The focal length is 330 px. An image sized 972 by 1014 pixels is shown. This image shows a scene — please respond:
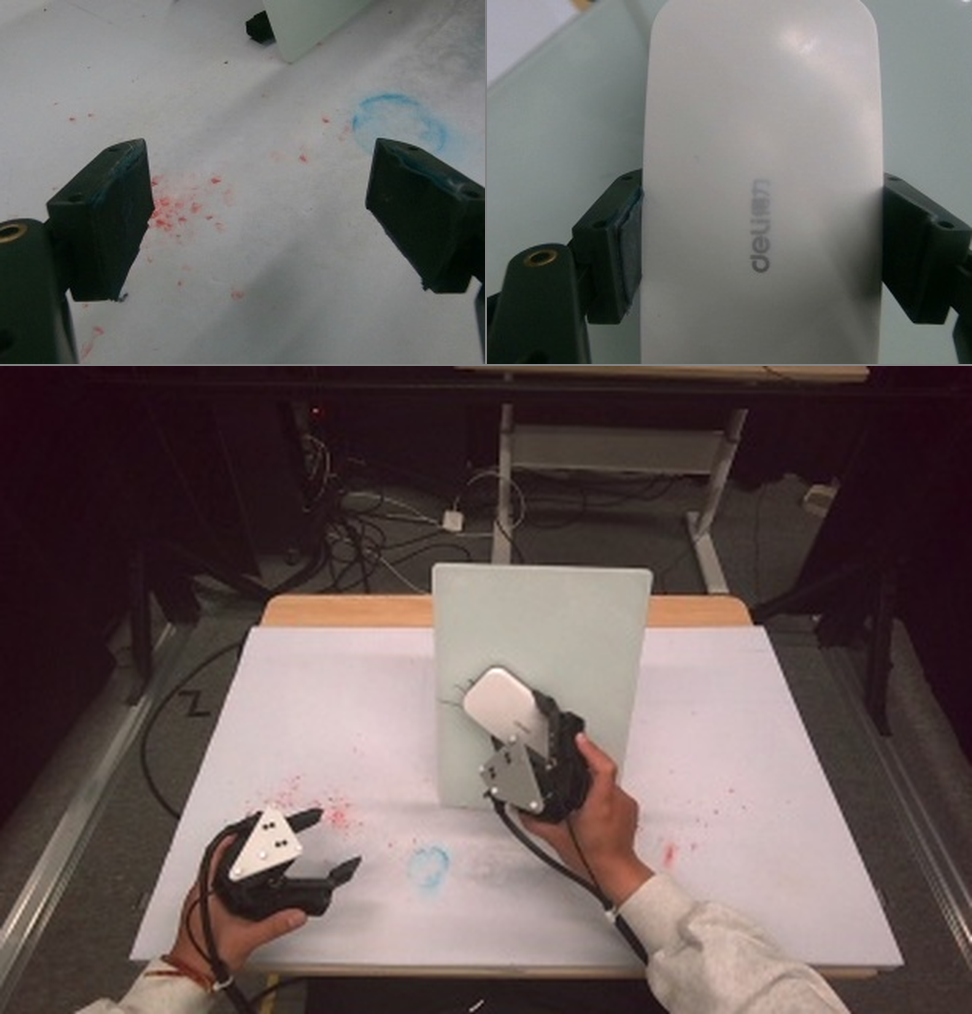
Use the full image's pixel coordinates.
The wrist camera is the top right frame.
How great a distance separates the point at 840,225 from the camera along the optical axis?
0.086 meters

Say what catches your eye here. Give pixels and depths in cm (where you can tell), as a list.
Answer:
- eraser (760, 128): 8.8 cm
- board (956, 114)

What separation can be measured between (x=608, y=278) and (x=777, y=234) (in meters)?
0.042

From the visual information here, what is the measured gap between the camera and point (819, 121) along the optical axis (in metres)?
0.088

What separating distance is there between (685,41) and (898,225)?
74 millimetres

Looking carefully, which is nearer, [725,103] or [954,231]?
[954,231]

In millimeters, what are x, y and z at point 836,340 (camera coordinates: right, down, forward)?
(27, 41, 84)

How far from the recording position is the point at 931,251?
7.1cm

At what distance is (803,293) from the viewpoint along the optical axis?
85mm

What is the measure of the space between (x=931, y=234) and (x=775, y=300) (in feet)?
0.130

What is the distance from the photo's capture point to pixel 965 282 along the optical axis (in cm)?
6.7

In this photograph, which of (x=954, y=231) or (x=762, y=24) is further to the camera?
(x=762, y=24)

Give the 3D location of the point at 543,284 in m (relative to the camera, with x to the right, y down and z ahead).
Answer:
(-0.033, 0.018, 0.059)

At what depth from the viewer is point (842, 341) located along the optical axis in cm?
8.4

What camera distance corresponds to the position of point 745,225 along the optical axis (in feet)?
0.281

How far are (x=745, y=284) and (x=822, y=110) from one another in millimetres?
50

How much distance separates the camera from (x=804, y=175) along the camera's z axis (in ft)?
0.285
